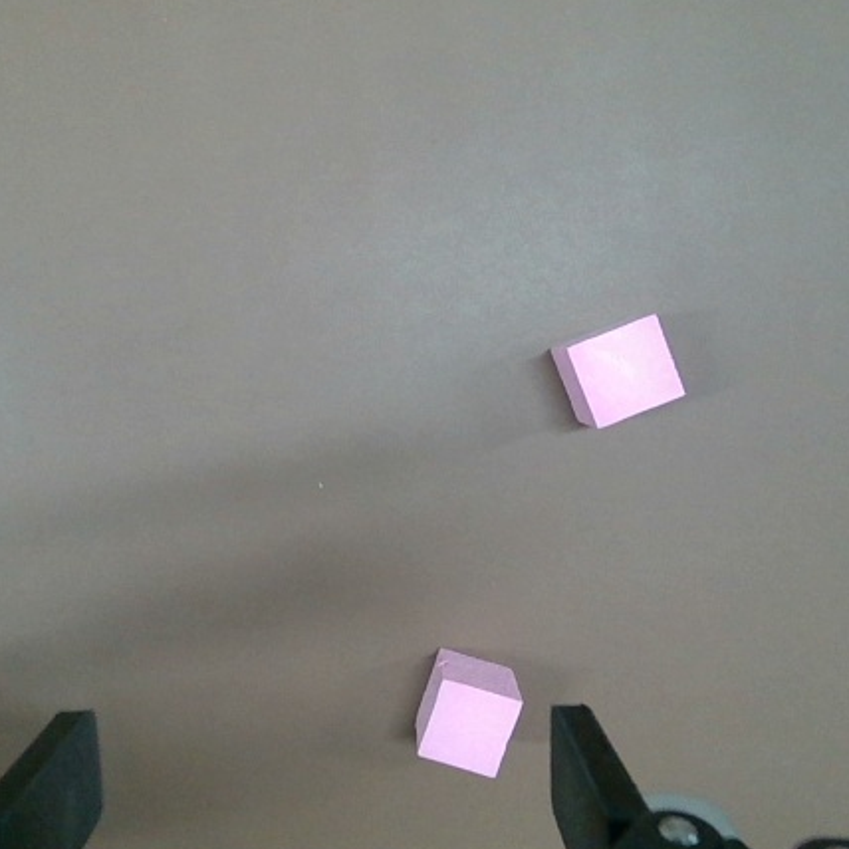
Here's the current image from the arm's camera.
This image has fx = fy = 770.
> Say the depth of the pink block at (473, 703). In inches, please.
Roughly 21.3 in from the viewpoint.
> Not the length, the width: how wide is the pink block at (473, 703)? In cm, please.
Somewhere near 6.7 cm.
